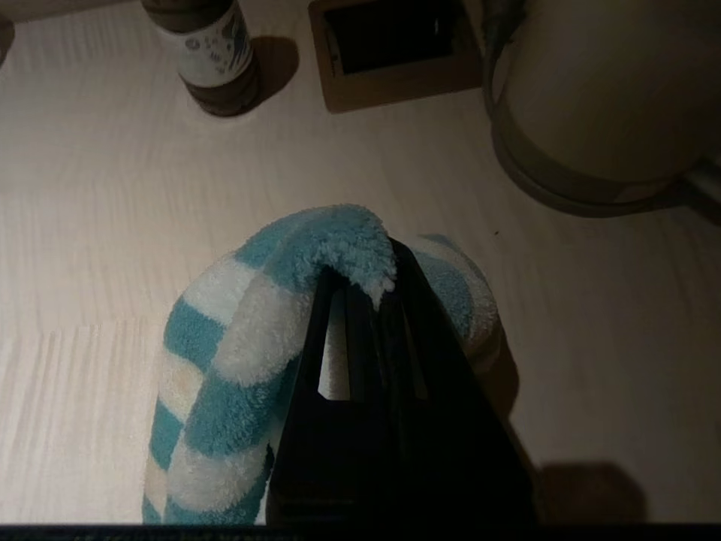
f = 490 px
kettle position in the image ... (616, 98)
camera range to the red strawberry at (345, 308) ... Not in this picture.
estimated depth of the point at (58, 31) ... 458mm.
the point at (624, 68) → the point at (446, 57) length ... 192mm.
